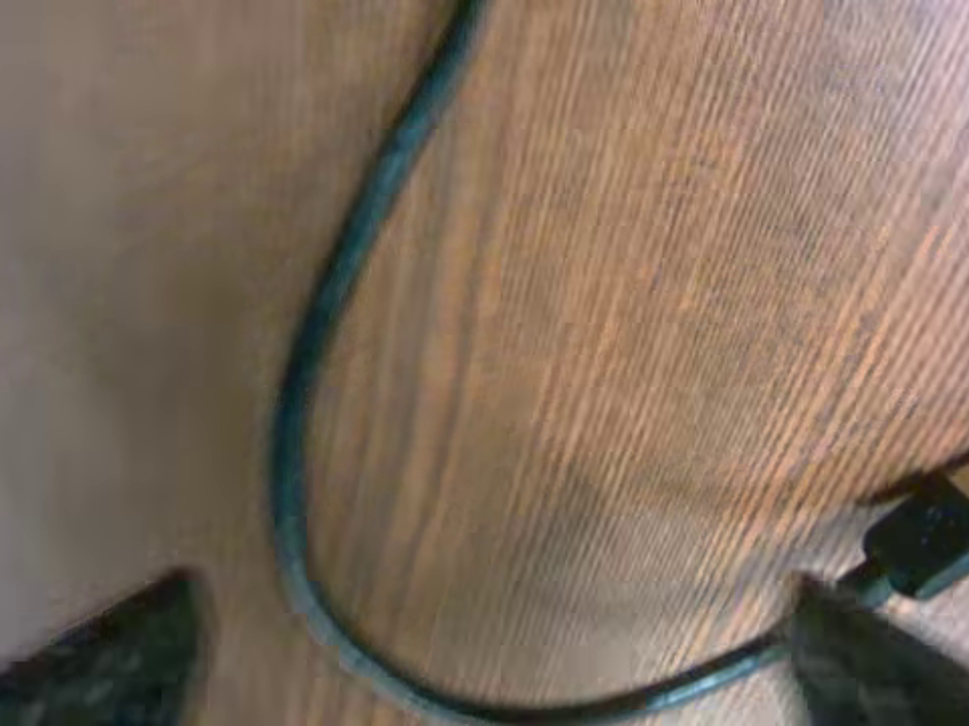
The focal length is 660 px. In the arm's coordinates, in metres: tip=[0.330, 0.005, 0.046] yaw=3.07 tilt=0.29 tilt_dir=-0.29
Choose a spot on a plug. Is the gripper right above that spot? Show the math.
Plug: pixel (937, 535)
Where the gripper would land: (569, 427)
Error right in the image ≈ 0.074 m
Error up in the image ≈ -0.010 m
Image right, in the arm's axes = (cos(yaw), sin(yaw)) = (cos(3.07), sin(3.07)) = (-0.997, 0.072)
Image up, in the arm's axes = (-sin(yaw), cos(yaw)) = (-0.072, -0.997)
Move = error right · image right + error up · image up = 0.074 · (-0.997, 0.072) + (-0.010) · (-0.072, -0.997) = (-0.073, 0.015) m
New position = tip + move = (0.330, 0.005) + (-0.073, 0.015) = (0.257, 0.020) m
Distance to move = √((-0.073)² + 0.015²) = 0.075 m
Lined up (within 0.02 m)? 0.075 ≥ 0.02, so no
